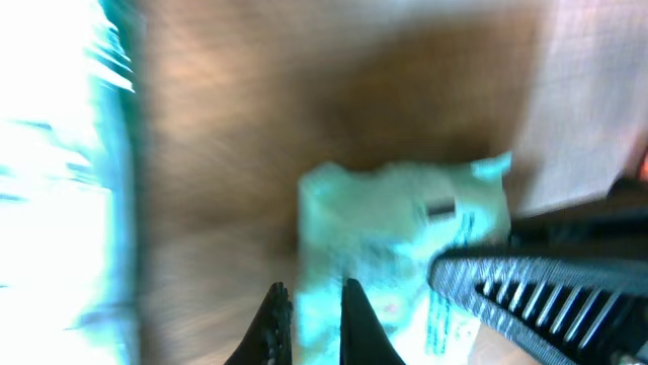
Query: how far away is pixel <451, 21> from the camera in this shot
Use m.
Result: 0.100 meters
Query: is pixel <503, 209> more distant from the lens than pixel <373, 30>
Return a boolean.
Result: True
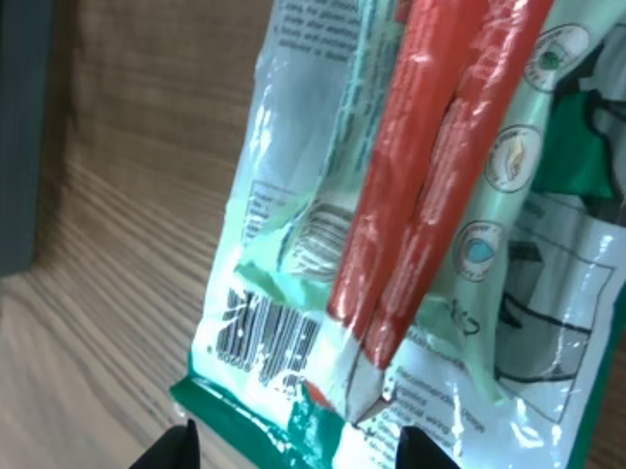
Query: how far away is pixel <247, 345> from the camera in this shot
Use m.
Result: 0.195 meters
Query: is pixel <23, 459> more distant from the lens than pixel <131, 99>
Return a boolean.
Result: True
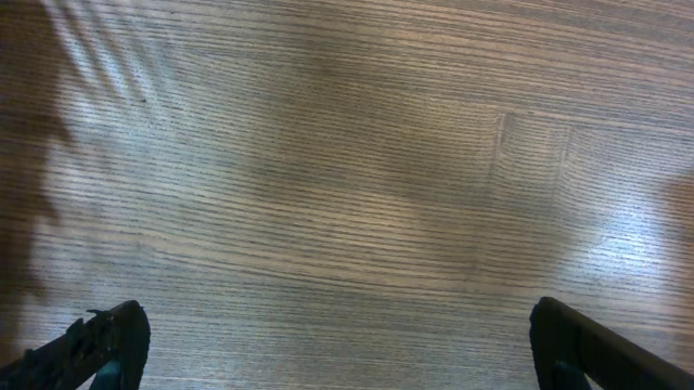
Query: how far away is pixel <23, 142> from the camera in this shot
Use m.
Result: 0.158 meters
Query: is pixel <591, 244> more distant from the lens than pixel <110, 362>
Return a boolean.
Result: True
